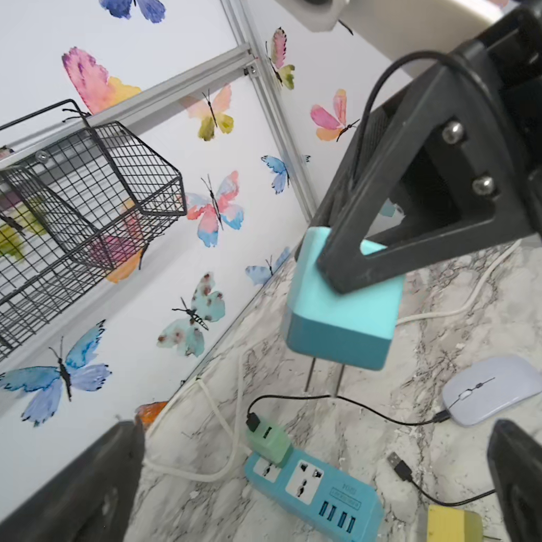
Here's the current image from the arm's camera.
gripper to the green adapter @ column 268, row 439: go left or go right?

left

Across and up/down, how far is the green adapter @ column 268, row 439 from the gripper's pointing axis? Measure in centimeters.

4.2 to the left / 27.1 down

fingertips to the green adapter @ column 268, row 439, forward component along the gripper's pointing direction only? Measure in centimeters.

18.6

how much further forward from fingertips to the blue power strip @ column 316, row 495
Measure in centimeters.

14.7

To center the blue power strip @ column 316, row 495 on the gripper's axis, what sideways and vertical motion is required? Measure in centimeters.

0.9 to the right / 29.9 down

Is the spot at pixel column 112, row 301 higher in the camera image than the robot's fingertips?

yes

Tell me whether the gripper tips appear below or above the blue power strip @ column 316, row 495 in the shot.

above

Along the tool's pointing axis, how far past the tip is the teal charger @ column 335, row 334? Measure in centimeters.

2.3

